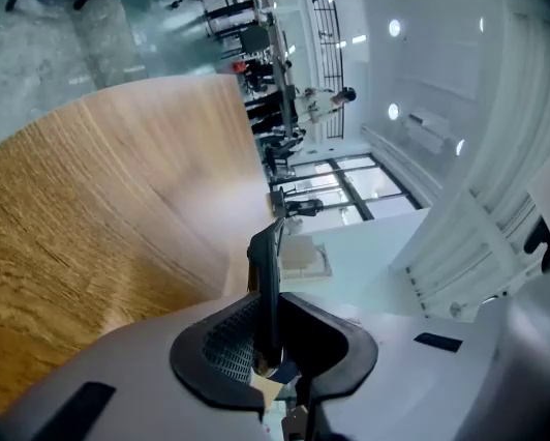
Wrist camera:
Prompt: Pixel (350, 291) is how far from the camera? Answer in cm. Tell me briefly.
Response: It's about 264 cm away.

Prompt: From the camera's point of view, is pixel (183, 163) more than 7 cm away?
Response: Yes

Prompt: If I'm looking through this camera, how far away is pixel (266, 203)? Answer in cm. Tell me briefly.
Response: Approximately 79 cm.

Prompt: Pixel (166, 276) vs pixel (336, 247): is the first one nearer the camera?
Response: Yes

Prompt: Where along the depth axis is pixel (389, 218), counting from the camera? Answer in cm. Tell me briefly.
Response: 337 cm.

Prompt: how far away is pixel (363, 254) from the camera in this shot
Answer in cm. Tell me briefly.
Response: Maybe 301 cm.

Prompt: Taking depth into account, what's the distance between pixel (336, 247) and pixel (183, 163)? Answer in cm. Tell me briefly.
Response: roughly 342 cm

